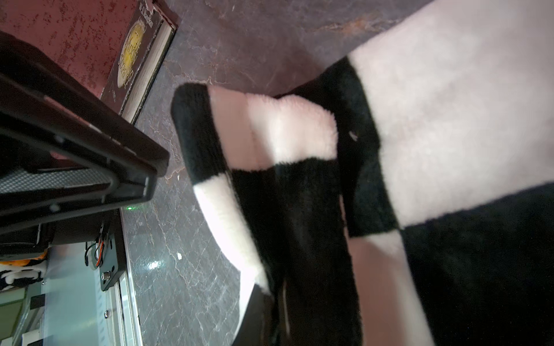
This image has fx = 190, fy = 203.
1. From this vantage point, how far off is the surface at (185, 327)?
about 19.0 cm
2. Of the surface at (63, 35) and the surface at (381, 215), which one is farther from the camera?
the surface at (63, 35)
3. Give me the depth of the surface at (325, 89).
about 12.3 cm
